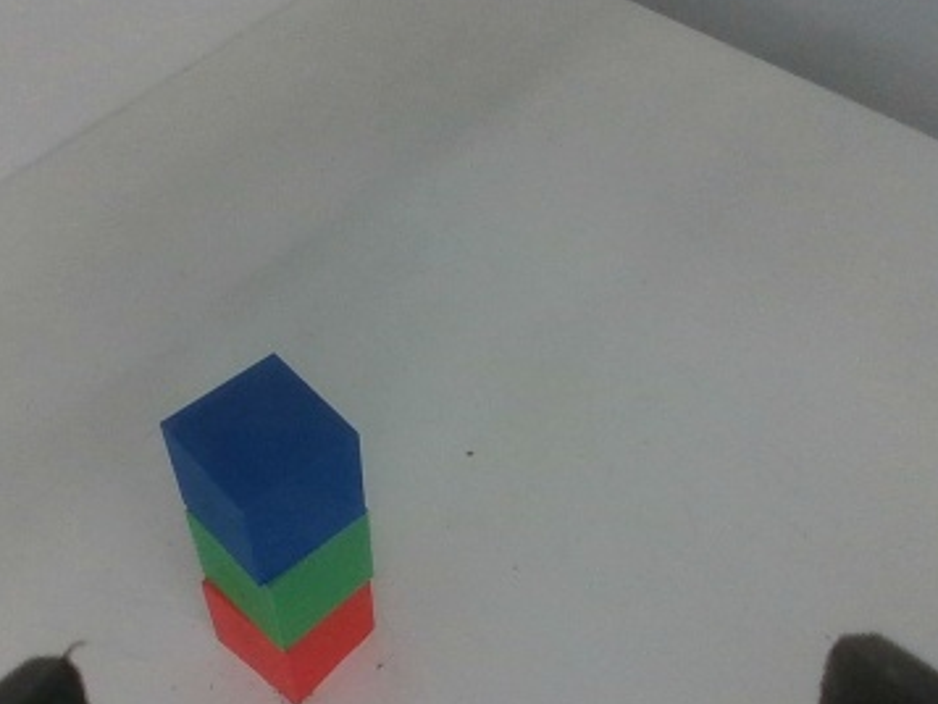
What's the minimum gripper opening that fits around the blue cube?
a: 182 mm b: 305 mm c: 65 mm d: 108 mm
c: 65 mm
